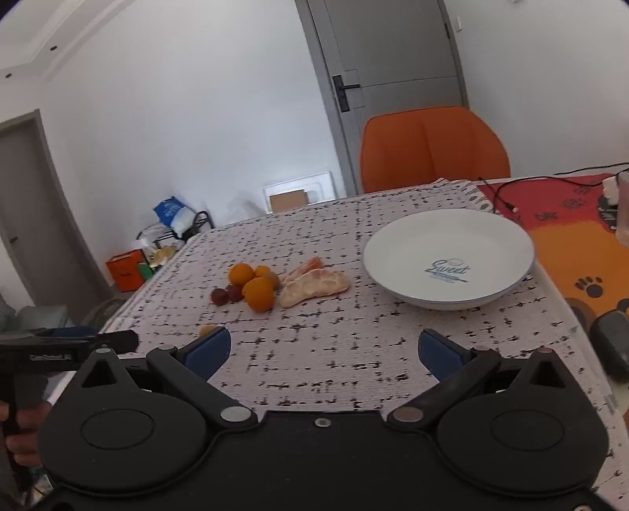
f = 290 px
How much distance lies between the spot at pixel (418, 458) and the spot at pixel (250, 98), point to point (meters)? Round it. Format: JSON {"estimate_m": 2.0}
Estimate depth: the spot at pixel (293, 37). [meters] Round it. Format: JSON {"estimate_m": 1.4}
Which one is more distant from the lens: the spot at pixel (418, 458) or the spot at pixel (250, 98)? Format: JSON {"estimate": "spot at pixel (250, 98)"}
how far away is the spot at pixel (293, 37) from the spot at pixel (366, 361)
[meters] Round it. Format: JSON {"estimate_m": 1.8}
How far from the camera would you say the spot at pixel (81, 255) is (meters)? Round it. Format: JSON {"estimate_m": 2.1}
